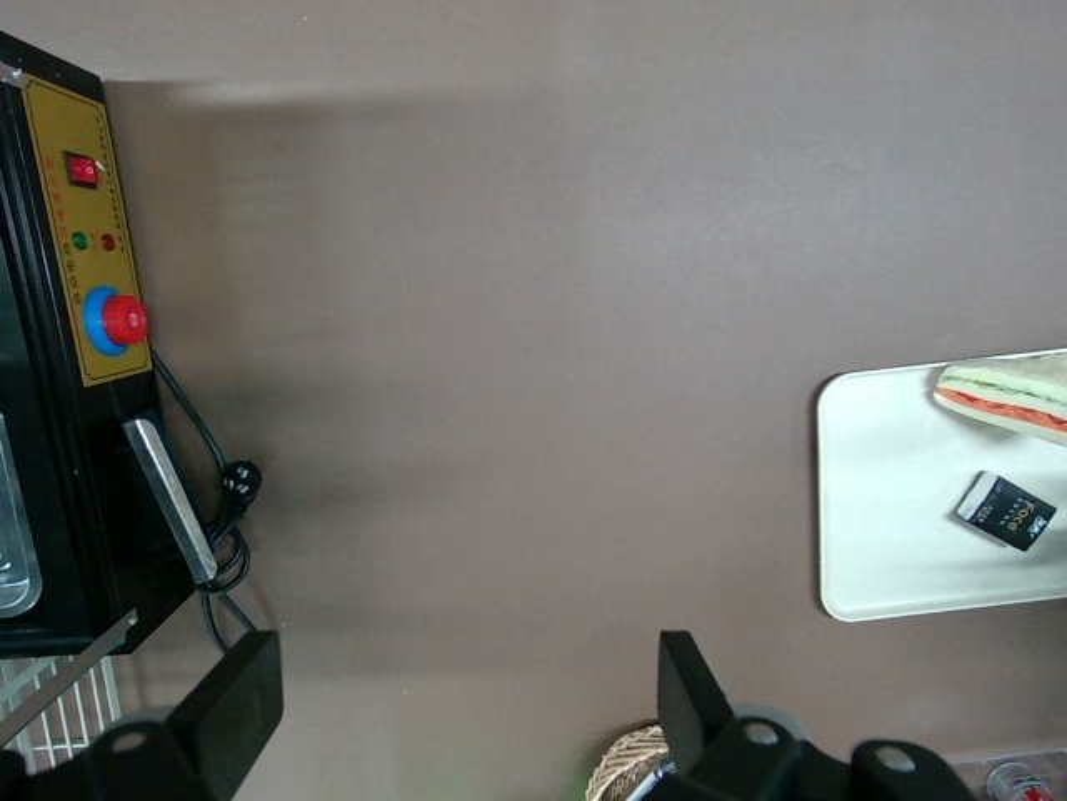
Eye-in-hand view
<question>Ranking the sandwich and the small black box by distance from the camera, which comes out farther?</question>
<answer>The more distant is the small black box.</answer>
